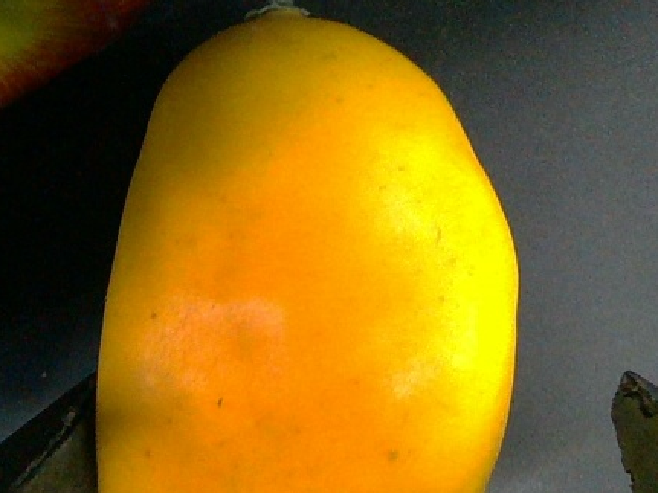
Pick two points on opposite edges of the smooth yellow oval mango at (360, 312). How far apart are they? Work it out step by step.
Real size: about 5.7 cm
Endpoints: (106, 306), (516, 316)
Apparent size = sqrt((516 - 106)^2 + (316 - 306)^2) = 410 px
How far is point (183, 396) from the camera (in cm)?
7.6
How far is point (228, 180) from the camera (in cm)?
7.7
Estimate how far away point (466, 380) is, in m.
0.076
